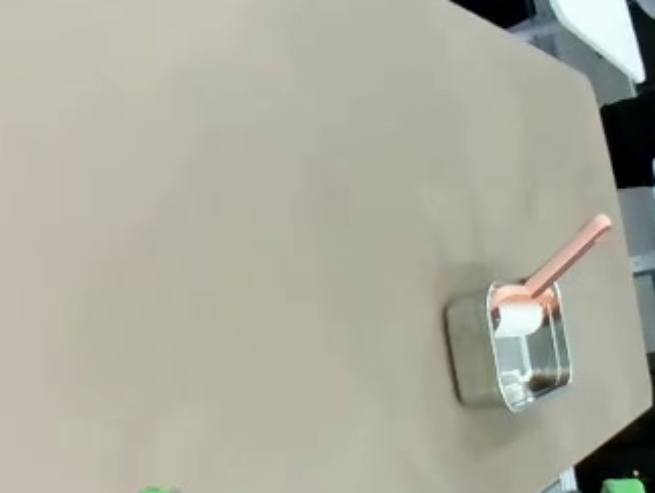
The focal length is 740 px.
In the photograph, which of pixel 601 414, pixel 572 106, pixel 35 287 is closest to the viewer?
pixel 35 287

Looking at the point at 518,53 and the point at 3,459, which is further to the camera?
the point at 518,53

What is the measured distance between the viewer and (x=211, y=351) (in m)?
0.48

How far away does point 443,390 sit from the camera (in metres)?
0.68

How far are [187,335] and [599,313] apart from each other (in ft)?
2.50

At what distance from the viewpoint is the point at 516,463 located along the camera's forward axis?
2.476 ft

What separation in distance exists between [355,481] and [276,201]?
0.23 meters

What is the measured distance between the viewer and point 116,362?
1.376 feet

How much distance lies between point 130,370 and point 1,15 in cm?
22.8

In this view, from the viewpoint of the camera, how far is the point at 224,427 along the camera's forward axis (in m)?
0.47

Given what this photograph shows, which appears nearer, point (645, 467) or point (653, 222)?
point (645, 467)

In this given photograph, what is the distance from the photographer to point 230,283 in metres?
0.50

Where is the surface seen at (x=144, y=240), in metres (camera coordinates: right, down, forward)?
(-0.115, -0.005, 0.454)

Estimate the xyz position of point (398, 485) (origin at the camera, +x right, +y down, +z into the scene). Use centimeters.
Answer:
(5.8, 20.1, 59.5)

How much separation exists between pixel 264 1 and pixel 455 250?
0.32m

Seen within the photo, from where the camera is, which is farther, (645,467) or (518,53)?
(645,467)

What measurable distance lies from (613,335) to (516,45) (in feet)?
1.53

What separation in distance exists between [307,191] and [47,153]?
0.748ft

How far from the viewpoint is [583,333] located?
0.97 metres

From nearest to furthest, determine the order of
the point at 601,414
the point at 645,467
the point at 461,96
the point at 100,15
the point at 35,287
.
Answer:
1. the point at 35,287
2. the point at 100,15
3. the point at 461,96
4. the point at 601,414
5. the point at 645,467

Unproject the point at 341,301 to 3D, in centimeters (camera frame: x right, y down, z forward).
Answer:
(1.1, 4.4, 58.8)

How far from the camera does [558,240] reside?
0.97 m

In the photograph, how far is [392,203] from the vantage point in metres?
0.67
